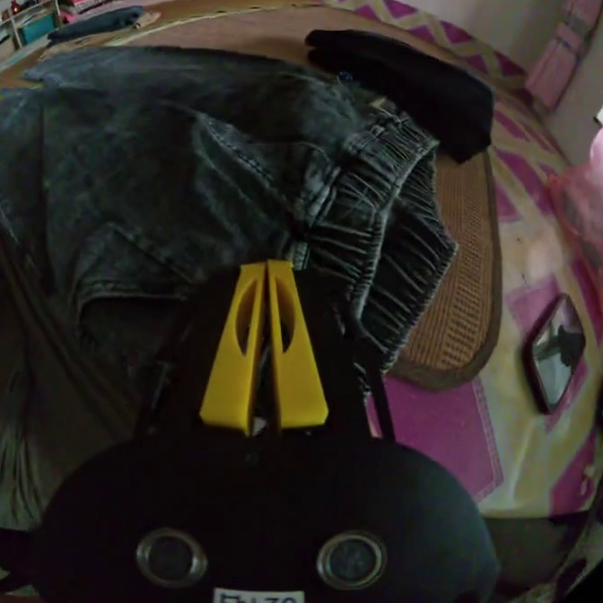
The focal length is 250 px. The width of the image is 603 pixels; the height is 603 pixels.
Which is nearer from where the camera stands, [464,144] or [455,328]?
[455,328]

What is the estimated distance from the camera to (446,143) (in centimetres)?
31.7

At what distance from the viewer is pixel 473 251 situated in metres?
0.27

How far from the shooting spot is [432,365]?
20.8 cm

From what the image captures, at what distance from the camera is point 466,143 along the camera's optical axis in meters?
0.30

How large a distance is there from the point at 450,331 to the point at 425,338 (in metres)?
0.03

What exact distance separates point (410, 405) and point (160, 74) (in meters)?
0.59

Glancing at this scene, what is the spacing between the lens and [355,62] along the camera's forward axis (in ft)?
1.07

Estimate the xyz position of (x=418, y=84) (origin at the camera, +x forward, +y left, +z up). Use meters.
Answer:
(0.297, -0.208, 0.340)

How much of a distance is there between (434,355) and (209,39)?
83.2cm

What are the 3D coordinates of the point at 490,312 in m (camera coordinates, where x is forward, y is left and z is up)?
(0.242, -0.208, -0.019)

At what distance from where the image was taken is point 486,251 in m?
0.28

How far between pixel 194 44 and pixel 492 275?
0.79 m

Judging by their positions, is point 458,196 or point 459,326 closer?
point 459,326

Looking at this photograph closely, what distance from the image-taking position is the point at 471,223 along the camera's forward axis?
0.941ft

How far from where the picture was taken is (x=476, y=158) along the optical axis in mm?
361

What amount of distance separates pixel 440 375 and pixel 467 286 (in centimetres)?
10.6

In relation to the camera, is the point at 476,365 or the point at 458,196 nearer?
the point at 476,365

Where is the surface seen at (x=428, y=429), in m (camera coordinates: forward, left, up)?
(0.198, -0.112, -0.113)

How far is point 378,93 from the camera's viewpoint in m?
0.33

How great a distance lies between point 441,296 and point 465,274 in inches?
2.04
